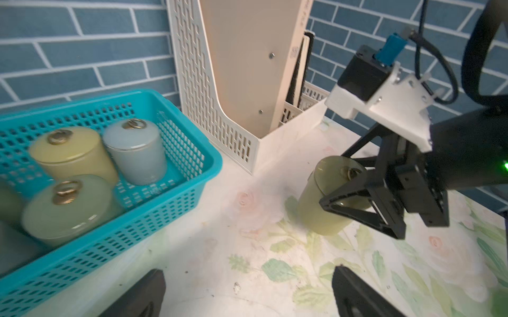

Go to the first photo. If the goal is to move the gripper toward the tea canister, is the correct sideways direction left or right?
left
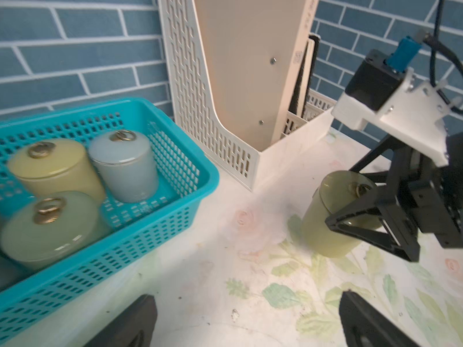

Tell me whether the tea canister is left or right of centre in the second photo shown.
left
